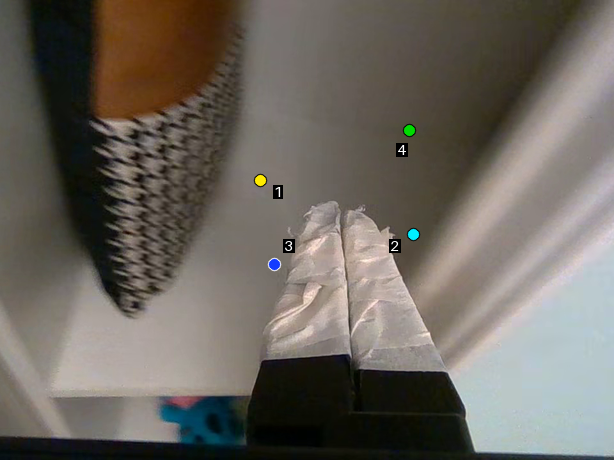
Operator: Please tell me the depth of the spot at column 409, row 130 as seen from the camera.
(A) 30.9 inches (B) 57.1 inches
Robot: (A) 30.9 inches
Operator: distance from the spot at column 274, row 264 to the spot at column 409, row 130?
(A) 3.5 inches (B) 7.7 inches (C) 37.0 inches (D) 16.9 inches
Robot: (D) 16.9 inches
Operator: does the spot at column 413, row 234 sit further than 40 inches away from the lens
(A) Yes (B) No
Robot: (B) No
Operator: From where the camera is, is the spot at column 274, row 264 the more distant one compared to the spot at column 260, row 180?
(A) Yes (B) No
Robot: (B) No
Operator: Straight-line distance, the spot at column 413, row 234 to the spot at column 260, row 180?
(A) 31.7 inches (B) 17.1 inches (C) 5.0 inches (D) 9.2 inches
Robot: (D) 9.2 inches
